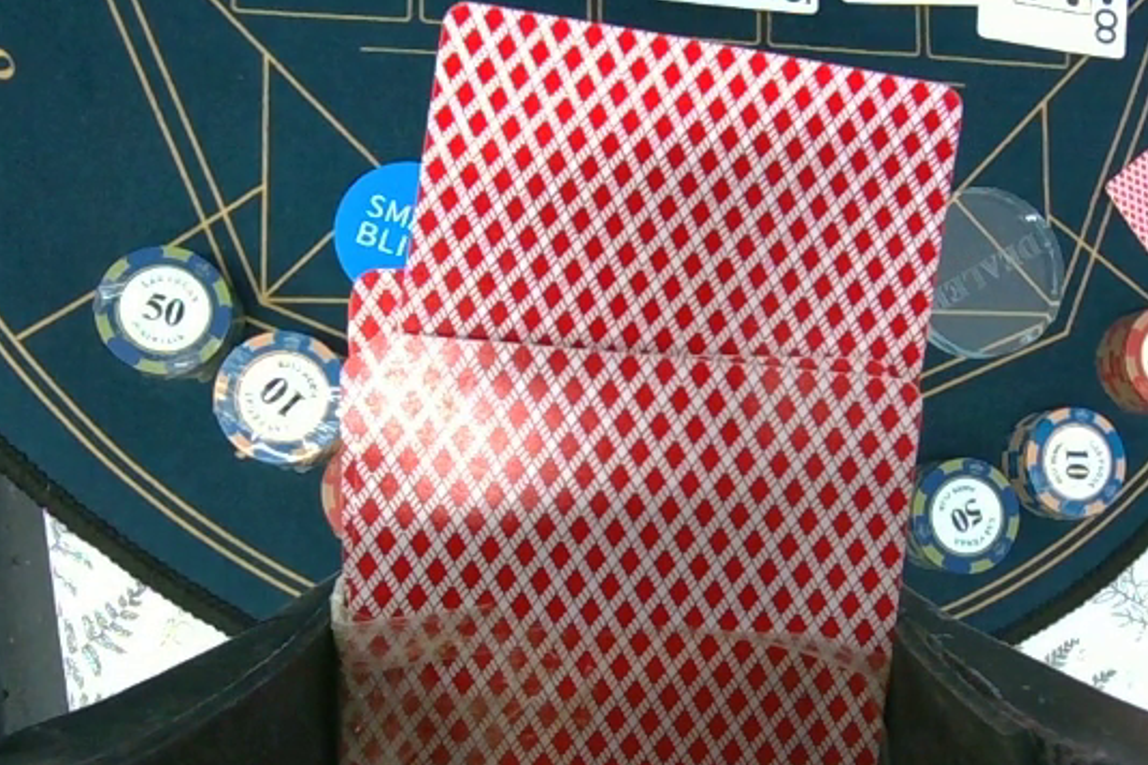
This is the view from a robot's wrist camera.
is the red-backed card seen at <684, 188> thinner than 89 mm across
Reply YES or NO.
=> YES
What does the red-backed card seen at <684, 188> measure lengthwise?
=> 62 mm
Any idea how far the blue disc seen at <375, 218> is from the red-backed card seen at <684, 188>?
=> 225 mm
